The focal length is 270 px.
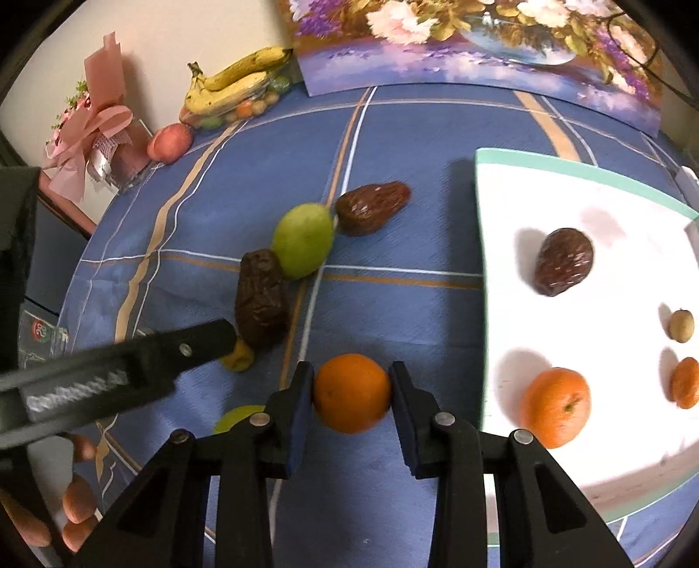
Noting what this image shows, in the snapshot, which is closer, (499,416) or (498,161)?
(499,416)

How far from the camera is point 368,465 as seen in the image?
4.82 inches

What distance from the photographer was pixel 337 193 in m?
0.202

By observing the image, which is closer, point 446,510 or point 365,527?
point 446,510

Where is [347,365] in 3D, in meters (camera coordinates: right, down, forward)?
(0.000, 0.026, 0.106)

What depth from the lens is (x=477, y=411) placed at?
119mm

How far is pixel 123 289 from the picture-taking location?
247 mm

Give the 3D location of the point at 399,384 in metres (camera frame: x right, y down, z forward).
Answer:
(0.019, 0.032, 0.096)

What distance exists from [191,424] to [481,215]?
0.767 ft

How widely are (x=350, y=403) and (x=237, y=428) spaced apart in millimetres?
44

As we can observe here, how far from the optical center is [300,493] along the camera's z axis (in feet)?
0.401

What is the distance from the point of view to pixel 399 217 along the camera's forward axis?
0.179 m

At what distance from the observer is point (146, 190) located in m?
0.357

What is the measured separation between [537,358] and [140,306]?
34.0 centimetres

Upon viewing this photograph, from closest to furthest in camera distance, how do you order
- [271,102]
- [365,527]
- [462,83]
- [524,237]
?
1. [365,527]
2. [524,237]
3. [462,83]
4. [271,102]

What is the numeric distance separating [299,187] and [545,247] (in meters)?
0.195

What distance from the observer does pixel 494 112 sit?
20.2 cm

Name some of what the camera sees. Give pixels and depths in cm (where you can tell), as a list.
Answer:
- bottle [42, 336]
- orange [351, 392]: 9.8 cm
- pink bouquet [94, 130]
- flower painting [472, 39]
- date [563, 261]: 10.9 cm
- apple [169, 142]: 32.8 cm
